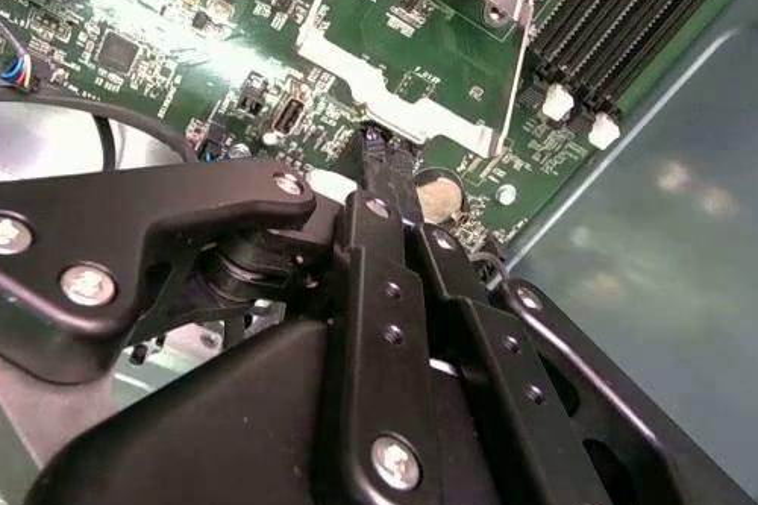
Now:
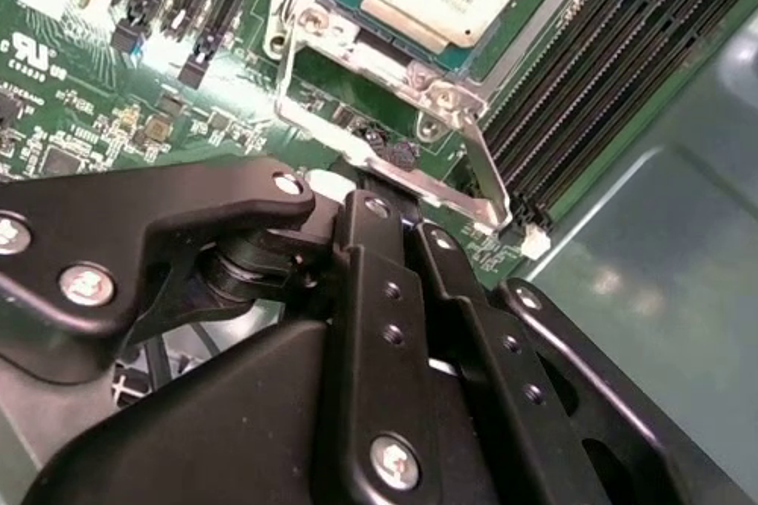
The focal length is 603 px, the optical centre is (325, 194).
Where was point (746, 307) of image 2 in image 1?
out of view
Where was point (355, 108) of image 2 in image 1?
out of view
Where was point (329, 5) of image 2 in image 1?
out of view
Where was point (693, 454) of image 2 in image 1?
on the gripper
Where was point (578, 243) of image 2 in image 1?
[645, 136]
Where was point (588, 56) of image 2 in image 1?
out of view
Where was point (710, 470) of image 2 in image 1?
on the gripper
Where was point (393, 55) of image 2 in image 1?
out of view
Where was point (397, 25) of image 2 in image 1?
out of view
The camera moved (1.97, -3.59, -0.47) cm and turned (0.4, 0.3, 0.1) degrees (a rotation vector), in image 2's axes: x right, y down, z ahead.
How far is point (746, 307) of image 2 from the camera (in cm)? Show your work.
Match in image 1: out of view, so can't triangulate
Depth by eye ~ 14.5 cm
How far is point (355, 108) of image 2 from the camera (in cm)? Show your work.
Match in image 1: out of view, so can't triangulate
Depth by eye ~ 19.4 cm
